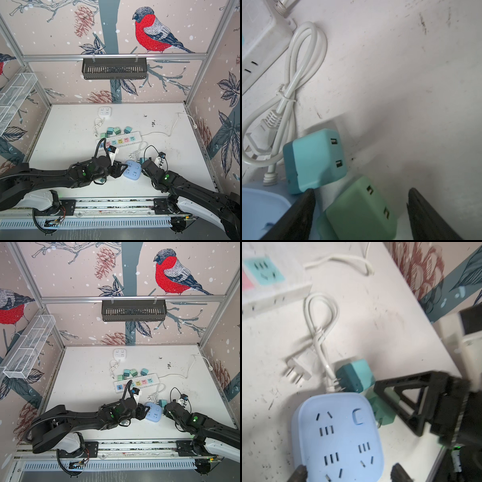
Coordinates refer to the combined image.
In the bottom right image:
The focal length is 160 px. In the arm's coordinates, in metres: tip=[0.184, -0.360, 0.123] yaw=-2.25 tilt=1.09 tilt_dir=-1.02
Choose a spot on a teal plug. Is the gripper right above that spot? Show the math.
Teal plug: pixel (356, 375)
Going straight down, the gripper lands at: (294, 476)
Error right in the image ≈ 0.056 m
Error up in the image ≈ 0.111 m
Image right, in the arm's axes = (cos(yaw), sin(yaw)) = (cos(-2.25), sin(-2.25)) = (-0.628, -0.778)
Image up, in the arm's axes = (-sin(yaw), cos(yaw)) = (0.778, -0.628)
Move = error right * image right + error up * image up = 0.056 * (-0.628, -0.778) + 0.111 * (0.778, -0.628) = (0.051, -0.113) m
Goal = tip + move = (0.184, -0.360) + (0.051, -0.113) = (0.235, -0.473) m
Distance to move = sqrt(0.051^2 + (-0.113)^2) = 0.124 m
Lined up (within 0.02 m)? 0.124 >= 0.02, so no
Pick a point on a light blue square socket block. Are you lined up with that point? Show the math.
Light blue square socket block: pixel (338, 451)
Going straight down, the gripper lands at: (294, 476)
Error right in the image ≈ 0.031 m
Error up in the image ≈ 0.020 m
Image right, in the arm's axes = (cos(yaw), sin(yaw)) = (cos(-2.25), sin(-2.25)) = (-0.628, -0.778)
Image up, in the arm's axes = (-sin(yaw), cos(yaw)) = (0.778, -0.628)
Move = error right * image right + error up * image up = 0.031 * (-0.628, -0.778) + 0.020 * (0.778, -0.628) = (-0.004, -0.037) m
Goal = tip + move = (0.184, -0.360) + (-0.004, -0.037) = (0.180, -0.397) m
Distance to move = sqrt((-0.004)^2 + (-0.037)^2) = 0.037 m
Lined up (within 0.02 m)? 0.037 >= 0.02, so no
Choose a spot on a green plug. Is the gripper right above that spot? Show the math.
Green plug: pixel (384, 413)
Going straight down, the gripper lands at: (294, 476)
Error right in the image ≈ 0.103 m
Error up in the image ≈ 0.070 m
Image right, in the arm's axes = (cos(yaw), sin(yaw)) = (cos(-2.25), sin(-2.25)) = (-0.628, -0.778)
Image up, in the arm's axes = (-sin(yaw), cos(yaw)) = (0.778, -0.628)
Move = error right * image right + error up * image up = 0.103 * (-0.628, -0.778) + 0.070 * (0.778, -0.628) = (-0.010, -0.124) m
Goal = tip + move = (0.184, -0.360) + (-0.010, -0.124) = (0.174, -0.484) m
Distance to move = sqrt((-0.010)^2 + (-0.124)^2) = 0.124 m
Lined up (within 0.02 m)? 0.124 >= 0.02, so no
